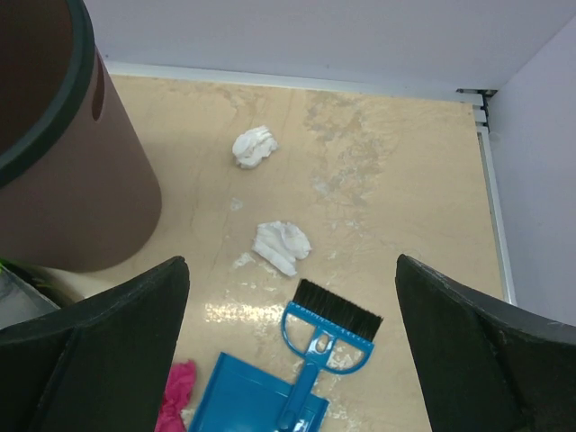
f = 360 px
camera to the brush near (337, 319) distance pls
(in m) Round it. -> About 0.41 m from the camera.
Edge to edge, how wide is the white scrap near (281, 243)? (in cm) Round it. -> My estimate is 6 cm.
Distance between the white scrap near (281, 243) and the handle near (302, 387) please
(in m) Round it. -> ~0.16 m
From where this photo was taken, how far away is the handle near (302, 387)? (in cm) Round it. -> Looks like 38 cm.
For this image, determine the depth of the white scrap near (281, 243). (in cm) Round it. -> 41 cm, roughly.
